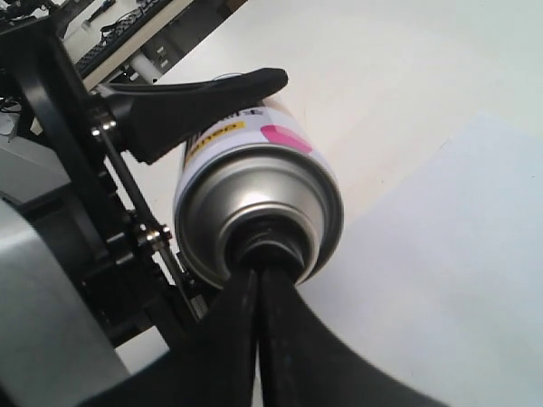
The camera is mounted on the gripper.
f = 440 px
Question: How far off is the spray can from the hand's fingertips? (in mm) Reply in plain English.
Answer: The fingertips are 43 mm from the spray can.

